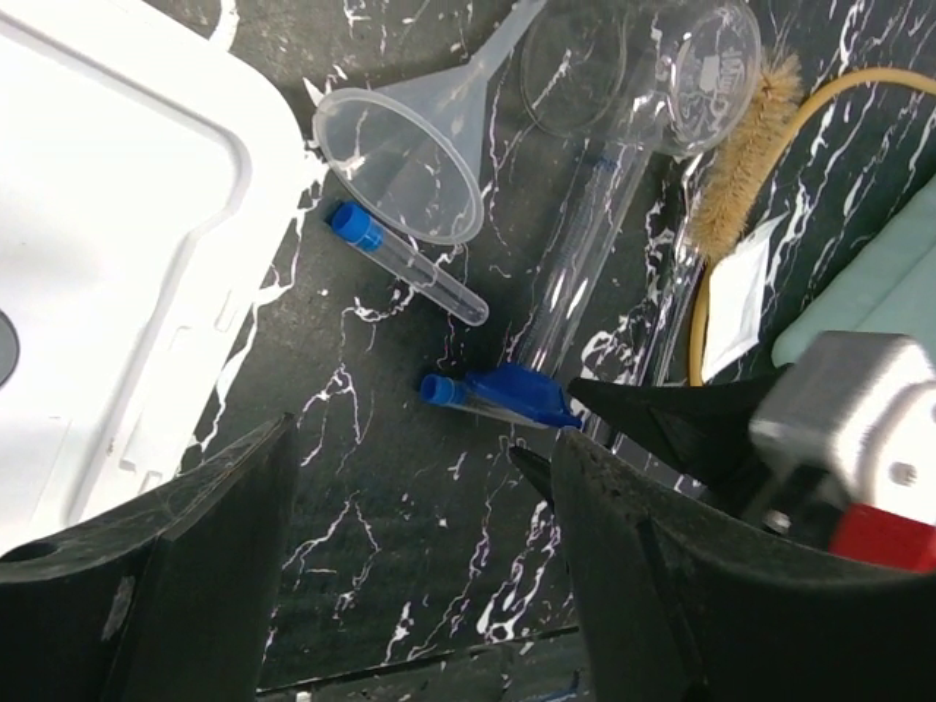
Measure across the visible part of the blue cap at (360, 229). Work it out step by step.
Physical size ≈ 2.1 cm
Edge pixels: (335, 210), (381, 245)
Size in pixels = √((381 - 335)² + (245 - 210)²) = 58 px
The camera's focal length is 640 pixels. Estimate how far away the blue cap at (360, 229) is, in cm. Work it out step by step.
Distance = focal length · physical size / size in pixels = 640 · 2.1 / 58 = 23.2 cm
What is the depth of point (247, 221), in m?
0.204
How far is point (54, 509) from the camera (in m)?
0.210
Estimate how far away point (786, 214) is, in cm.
38.2
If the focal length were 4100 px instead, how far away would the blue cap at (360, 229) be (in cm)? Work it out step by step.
Distance = focal length · physical size / size in pixels = 4100 · 2.1 / 58 = 148.4 cm
